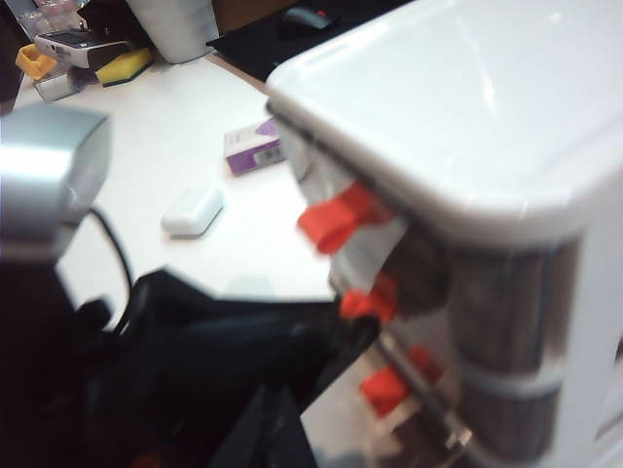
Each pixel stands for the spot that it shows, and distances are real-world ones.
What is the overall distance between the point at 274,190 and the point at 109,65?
27.00 inches

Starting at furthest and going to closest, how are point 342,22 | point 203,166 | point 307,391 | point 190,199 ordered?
point 342,22, point 203,166, point 190,199, point 307,391

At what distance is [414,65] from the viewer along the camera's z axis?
0.141m

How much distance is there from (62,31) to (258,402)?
1165 mm

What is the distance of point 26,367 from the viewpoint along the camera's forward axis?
0.137 metres

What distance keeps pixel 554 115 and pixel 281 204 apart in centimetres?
30.8

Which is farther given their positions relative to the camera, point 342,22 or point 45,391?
point 342,22

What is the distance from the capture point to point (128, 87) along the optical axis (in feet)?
2.742

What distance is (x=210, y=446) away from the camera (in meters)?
0.151

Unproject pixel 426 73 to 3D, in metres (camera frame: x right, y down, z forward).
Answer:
(0.033, -0.048, 0.134)

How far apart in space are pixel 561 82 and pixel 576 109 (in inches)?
0.58

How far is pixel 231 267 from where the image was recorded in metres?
0.344

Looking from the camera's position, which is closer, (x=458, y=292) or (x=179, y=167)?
(x=458, y=292)

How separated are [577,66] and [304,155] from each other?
3.43 inches

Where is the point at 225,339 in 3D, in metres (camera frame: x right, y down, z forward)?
(-0.031, 0.036, 0.149)

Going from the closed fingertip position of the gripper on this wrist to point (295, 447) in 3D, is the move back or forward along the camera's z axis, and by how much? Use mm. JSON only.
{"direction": "back", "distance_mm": 17}

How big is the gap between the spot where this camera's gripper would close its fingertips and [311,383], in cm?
6.4

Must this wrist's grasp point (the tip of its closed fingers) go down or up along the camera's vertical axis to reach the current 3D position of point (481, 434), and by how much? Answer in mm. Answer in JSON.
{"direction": "down", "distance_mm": 25}

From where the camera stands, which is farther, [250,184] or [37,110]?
[250,184]

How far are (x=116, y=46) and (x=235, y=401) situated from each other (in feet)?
3.289

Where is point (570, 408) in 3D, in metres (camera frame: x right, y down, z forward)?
(0.071, 0.049, 0.125)

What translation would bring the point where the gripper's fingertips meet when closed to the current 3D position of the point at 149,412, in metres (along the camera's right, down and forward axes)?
(-0.040, 0.015, 0.033)

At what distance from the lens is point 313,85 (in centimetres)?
15.1

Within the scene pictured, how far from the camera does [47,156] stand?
102mm

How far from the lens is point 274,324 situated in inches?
6.20

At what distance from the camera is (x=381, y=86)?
0.446 ft

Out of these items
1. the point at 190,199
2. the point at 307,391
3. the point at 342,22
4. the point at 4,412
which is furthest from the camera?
the point at 342,22
